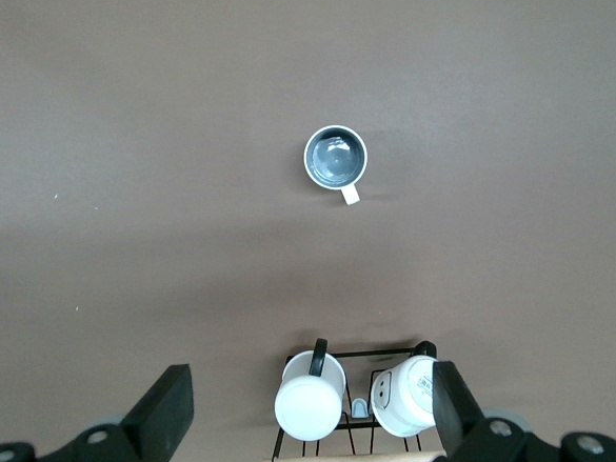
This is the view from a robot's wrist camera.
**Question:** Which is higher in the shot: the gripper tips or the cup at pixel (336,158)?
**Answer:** the cup at pixel (336,158)

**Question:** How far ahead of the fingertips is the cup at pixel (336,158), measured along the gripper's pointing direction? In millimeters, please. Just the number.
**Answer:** 432

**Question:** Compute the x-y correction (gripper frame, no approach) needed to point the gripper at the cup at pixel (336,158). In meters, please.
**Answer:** 0.01 to the right / 0.10 up

